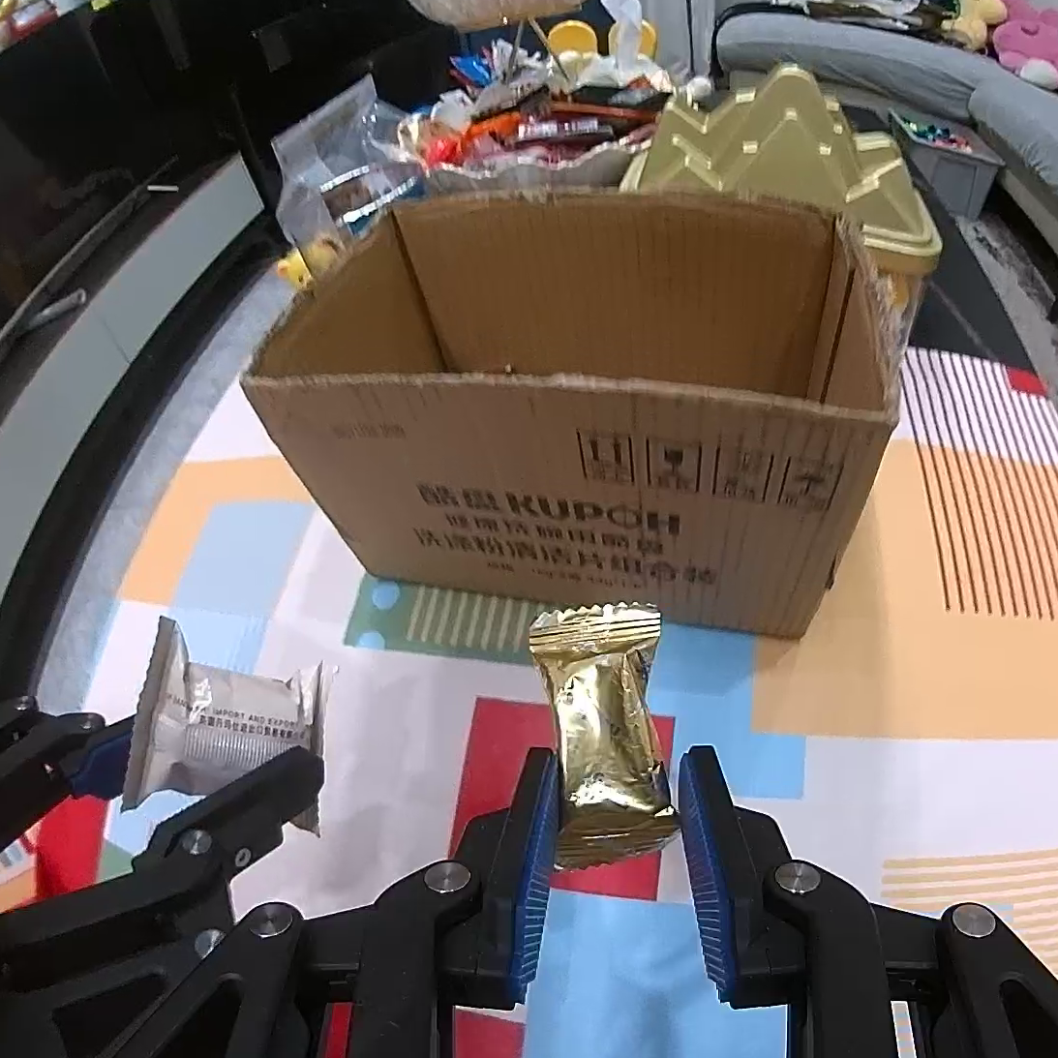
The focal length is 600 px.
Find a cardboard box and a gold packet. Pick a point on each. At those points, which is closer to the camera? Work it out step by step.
Cardboard box: pixel (587, 398), depth ≈ 16.1 cm
Gold packet: pixel (591, 655), depth ≈ 12.2 cm
Comparison: 12.2 < 16.1
Answer: gold packet
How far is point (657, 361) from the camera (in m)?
0.314
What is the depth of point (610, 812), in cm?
11.2
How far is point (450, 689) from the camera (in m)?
0.285
